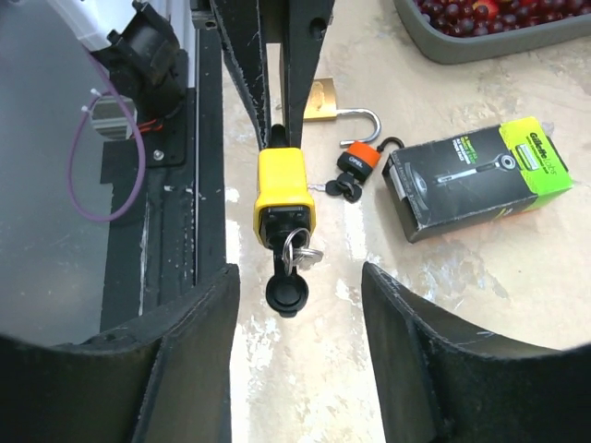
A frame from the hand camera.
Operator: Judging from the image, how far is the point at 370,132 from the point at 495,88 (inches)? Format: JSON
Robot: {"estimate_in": 7.9}
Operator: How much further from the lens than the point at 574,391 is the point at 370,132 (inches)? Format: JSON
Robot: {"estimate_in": 18.6}
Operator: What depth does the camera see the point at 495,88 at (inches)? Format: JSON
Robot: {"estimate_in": 20.8}
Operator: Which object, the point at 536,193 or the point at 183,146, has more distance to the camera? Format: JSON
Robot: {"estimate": "point at 183,146"}
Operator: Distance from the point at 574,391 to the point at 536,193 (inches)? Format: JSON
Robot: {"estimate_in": 16.6}
